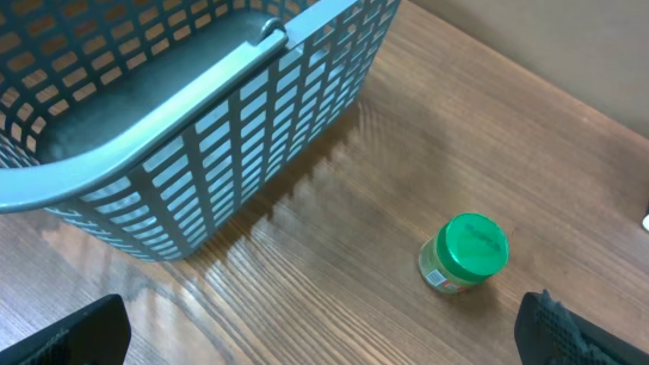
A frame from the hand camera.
From the end effector fingertips to the jar at (464, 253) it is 31 centimetres.
